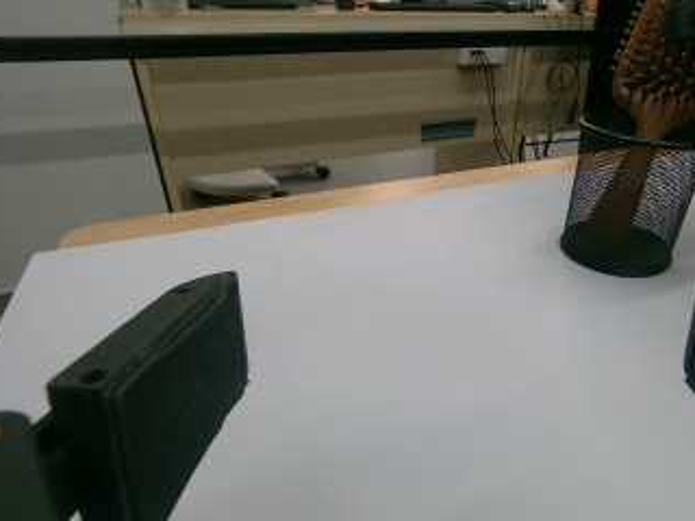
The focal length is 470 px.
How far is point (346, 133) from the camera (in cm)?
147.8
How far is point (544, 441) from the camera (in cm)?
20.9
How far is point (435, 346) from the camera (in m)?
0.266
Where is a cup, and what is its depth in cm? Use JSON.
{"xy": [637, 174], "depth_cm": 30.2}
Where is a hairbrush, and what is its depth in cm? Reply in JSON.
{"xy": [676, 77], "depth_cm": 32.4}
